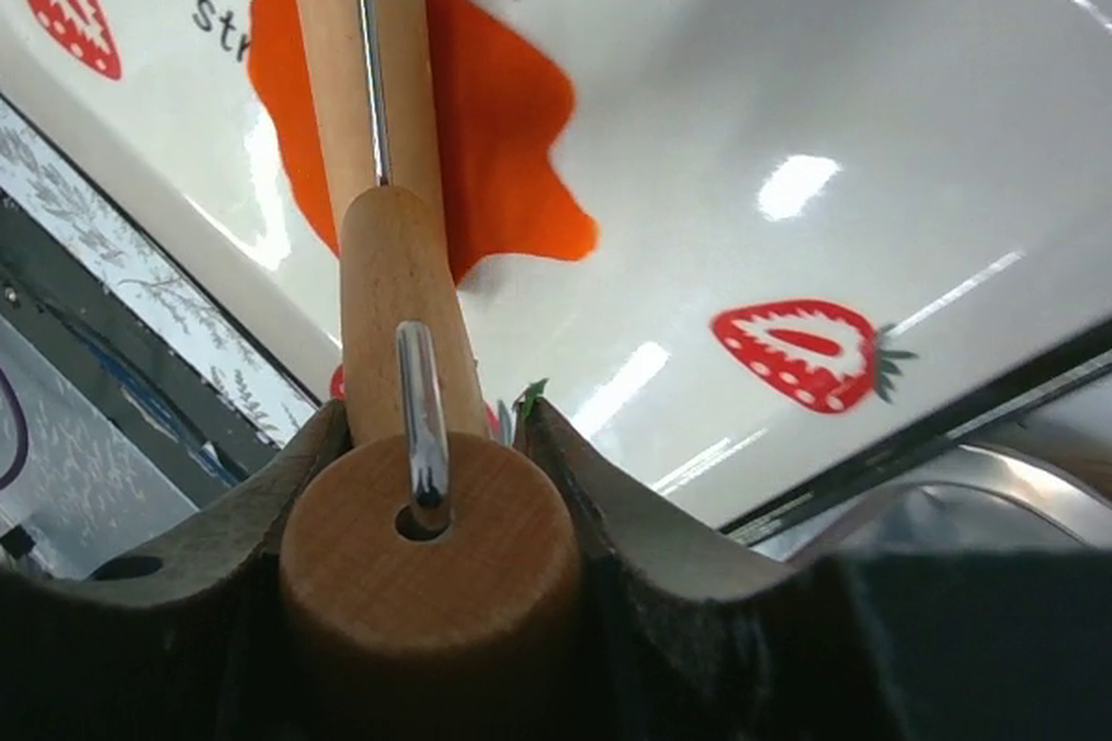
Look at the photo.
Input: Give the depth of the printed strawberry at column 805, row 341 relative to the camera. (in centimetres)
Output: 19.1 centimetres
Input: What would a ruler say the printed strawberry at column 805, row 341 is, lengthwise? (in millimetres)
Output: 39 millimetres
